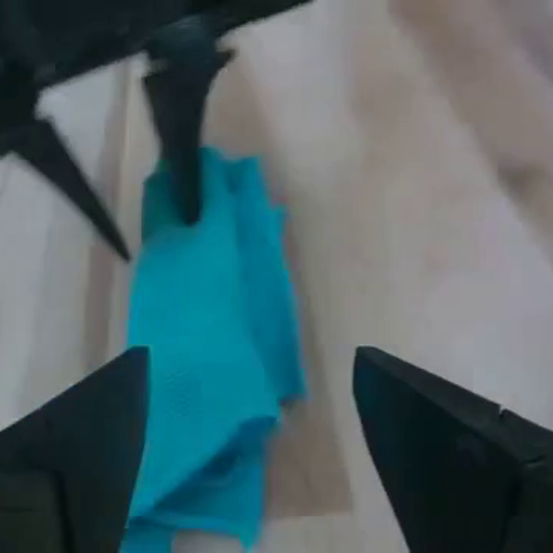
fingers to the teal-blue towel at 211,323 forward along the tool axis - 8 cm
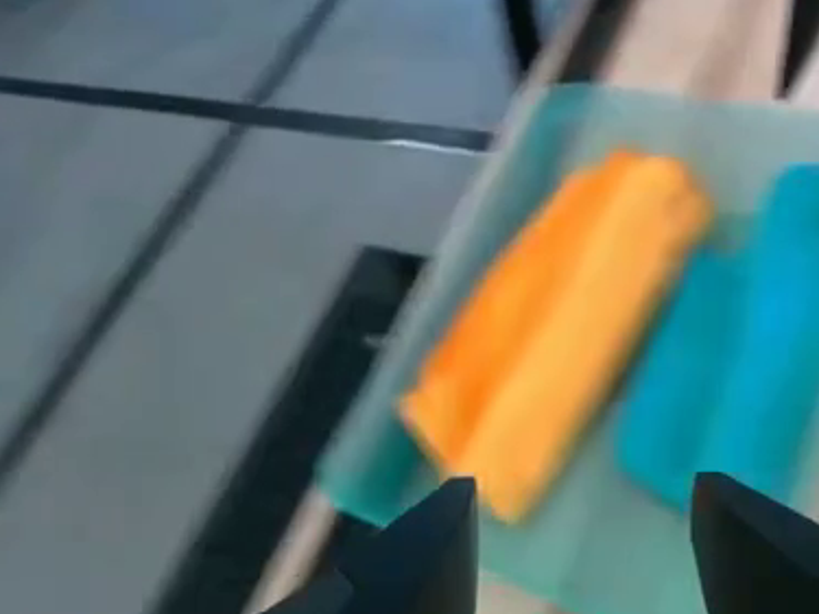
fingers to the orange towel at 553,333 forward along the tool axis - 22 cm
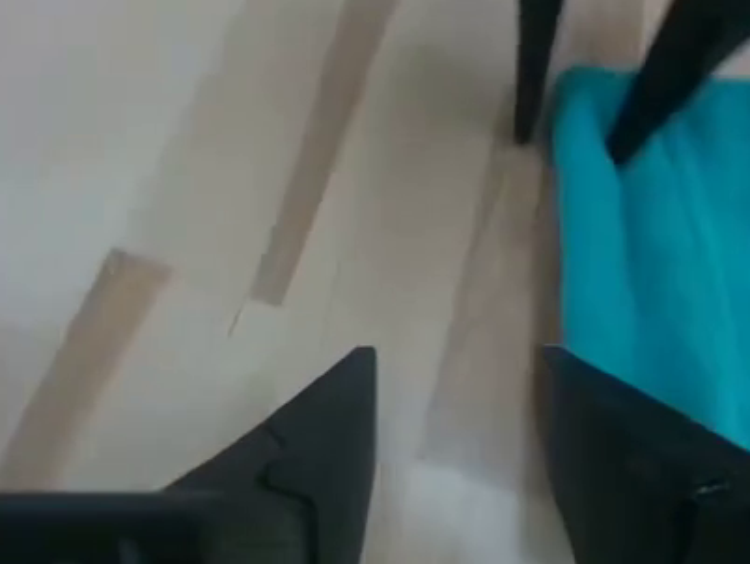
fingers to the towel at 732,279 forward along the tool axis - 9 cm
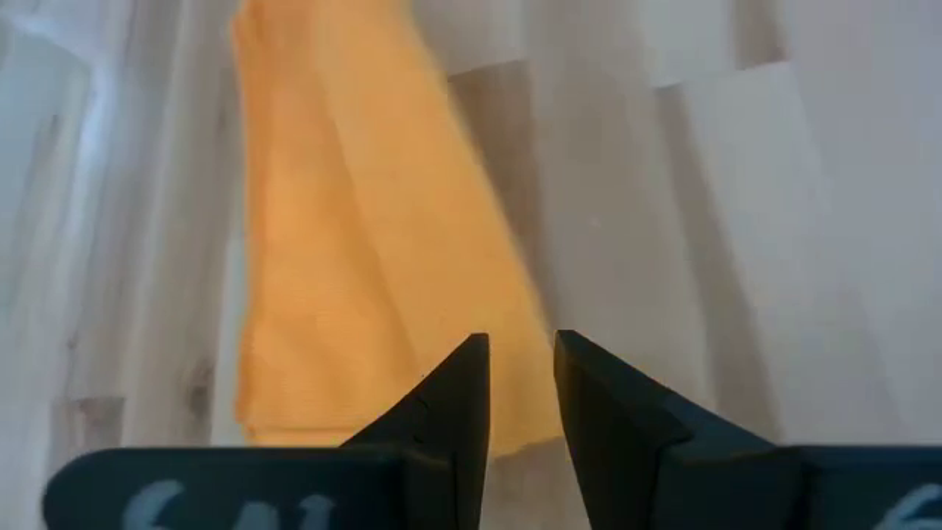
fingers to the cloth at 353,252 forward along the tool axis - 7 cm
